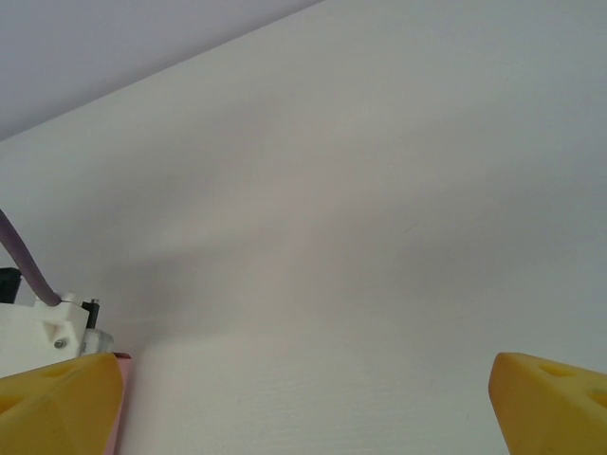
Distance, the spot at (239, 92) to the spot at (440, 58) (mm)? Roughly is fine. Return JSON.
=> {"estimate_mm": 236}
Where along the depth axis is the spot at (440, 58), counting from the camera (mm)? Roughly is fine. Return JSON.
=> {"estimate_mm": 367}
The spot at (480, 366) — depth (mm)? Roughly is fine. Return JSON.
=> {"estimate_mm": 235}
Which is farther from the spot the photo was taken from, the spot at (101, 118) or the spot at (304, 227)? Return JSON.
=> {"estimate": "spot at (101, 118)"}
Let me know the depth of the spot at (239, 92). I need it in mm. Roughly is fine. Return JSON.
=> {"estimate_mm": 459}
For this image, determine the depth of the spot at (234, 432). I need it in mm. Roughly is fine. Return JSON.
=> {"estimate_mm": 271}
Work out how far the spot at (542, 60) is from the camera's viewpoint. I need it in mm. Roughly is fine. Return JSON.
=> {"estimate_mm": 323}
